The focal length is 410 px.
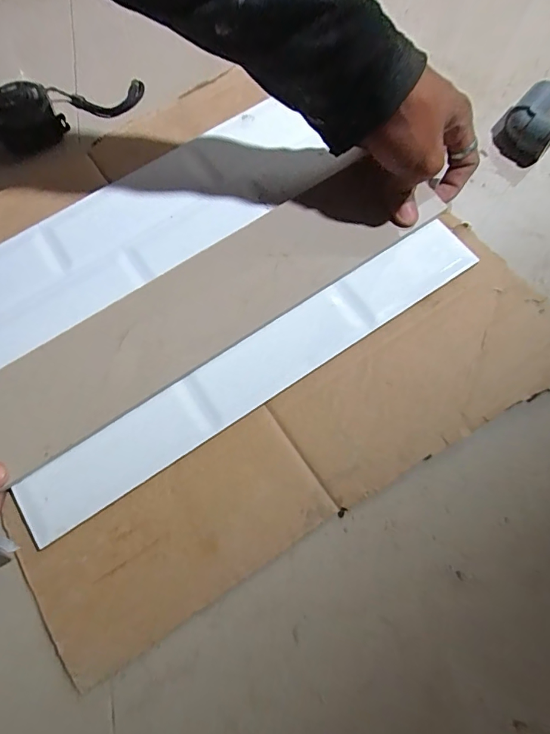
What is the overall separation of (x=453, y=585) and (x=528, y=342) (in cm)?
19.1

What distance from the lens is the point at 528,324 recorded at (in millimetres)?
343

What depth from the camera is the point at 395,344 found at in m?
0.337

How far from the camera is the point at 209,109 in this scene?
0.432 metres

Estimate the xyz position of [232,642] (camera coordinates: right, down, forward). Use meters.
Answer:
(-0.029, 0.183, 0.262)

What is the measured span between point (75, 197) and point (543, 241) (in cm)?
42.5

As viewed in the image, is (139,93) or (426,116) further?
(139,93)

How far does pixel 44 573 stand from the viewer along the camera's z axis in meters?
0.268

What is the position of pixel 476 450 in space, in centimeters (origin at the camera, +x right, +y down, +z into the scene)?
(14.3, 6.0, 30.5)

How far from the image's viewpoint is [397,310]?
13.52 inches

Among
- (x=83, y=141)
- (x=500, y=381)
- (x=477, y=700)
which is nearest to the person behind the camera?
(x=477, y=700)

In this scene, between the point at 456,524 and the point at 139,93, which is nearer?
the point at 456,524

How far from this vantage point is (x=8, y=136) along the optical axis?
398mm

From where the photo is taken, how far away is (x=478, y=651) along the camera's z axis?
26.6cm

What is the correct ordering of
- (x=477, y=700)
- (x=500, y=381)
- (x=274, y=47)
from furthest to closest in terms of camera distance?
(x=500, y=381), (x=274, y=47), (x=477, y=700)

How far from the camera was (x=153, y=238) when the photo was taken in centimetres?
36.1

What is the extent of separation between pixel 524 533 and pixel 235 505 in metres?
0.201

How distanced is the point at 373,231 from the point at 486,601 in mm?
288

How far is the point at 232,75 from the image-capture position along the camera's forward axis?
1.432ft

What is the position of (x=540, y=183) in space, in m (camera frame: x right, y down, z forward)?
(0.240, -0.167, 0.405)

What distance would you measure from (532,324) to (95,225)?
0.383 metres

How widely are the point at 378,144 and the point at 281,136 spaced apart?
134mm

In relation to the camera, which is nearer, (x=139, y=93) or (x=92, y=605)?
(x=92, y=605)
